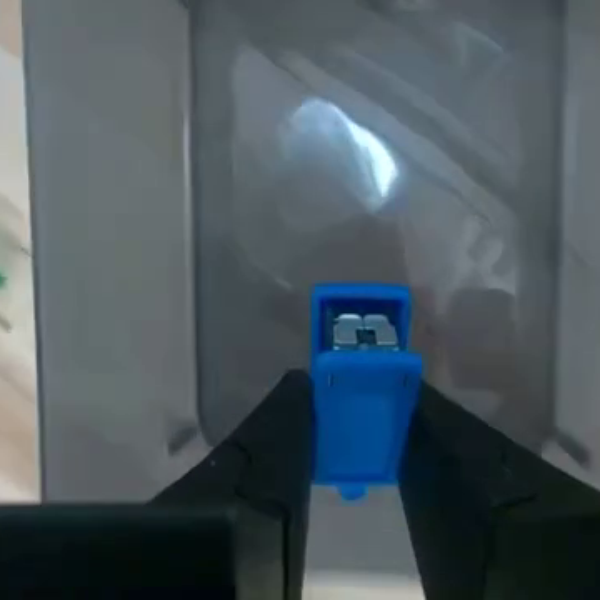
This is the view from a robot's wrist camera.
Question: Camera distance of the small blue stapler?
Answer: 0.085 m

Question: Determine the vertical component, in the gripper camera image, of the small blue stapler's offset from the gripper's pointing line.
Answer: up 0.018 m

